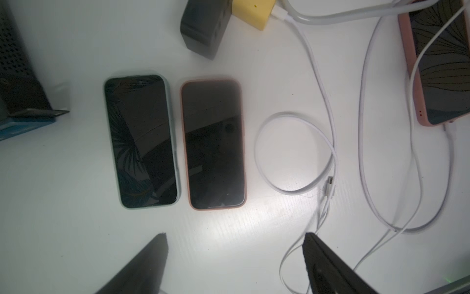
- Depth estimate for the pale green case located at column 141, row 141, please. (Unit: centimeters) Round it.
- 19cm.
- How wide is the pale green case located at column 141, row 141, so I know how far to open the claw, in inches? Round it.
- 3in.
